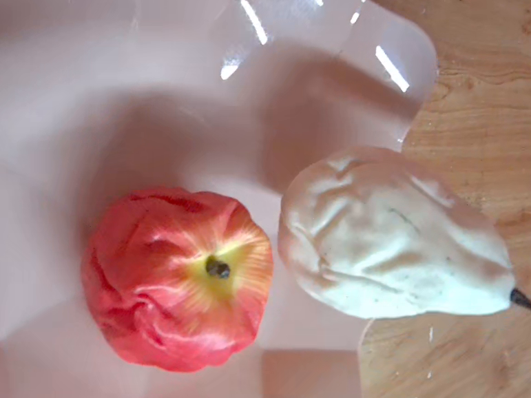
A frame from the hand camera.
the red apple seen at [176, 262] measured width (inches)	2.7
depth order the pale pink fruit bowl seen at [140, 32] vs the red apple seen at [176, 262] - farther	pale pink fruit bowl
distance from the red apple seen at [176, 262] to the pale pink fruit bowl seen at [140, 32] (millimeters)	93
